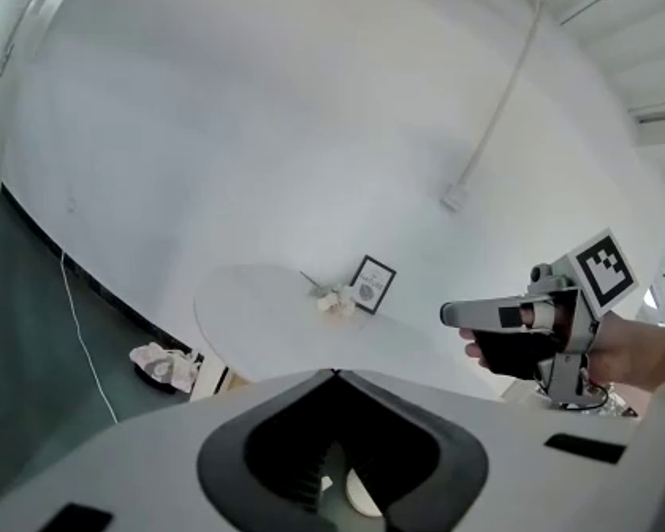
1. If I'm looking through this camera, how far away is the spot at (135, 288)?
106.2 centimeters
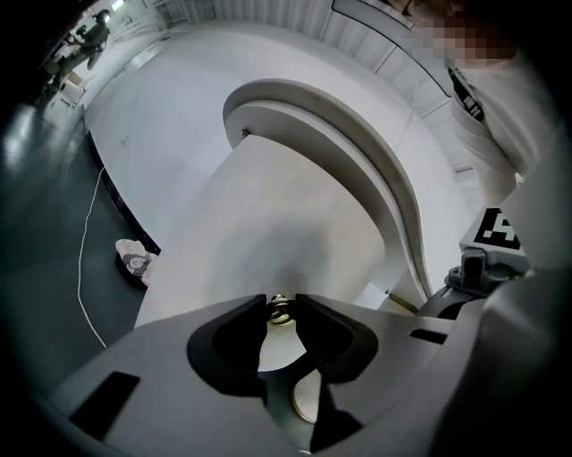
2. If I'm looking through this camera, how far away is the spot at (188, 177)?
64.6 centimeters
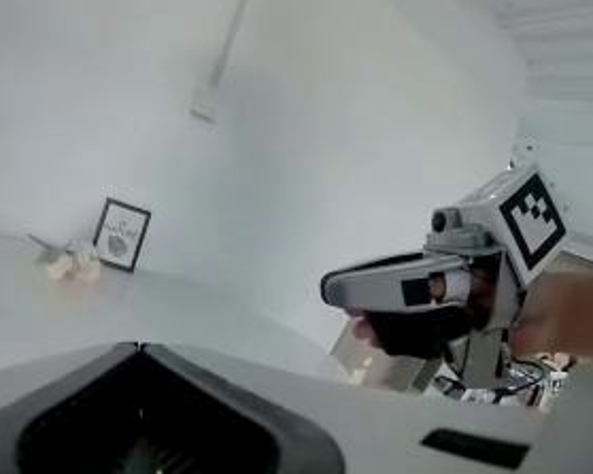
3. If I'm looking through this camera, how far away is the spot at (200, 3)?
82.9 centimeters
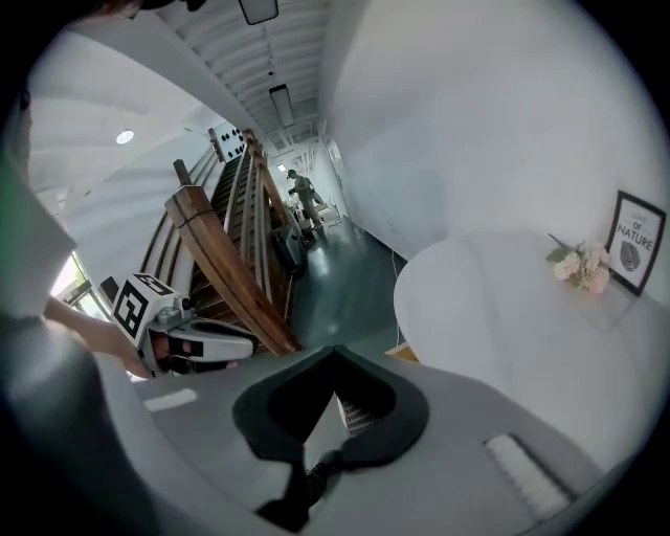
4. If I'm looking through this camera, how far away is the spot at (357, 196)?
247.6 centimeters
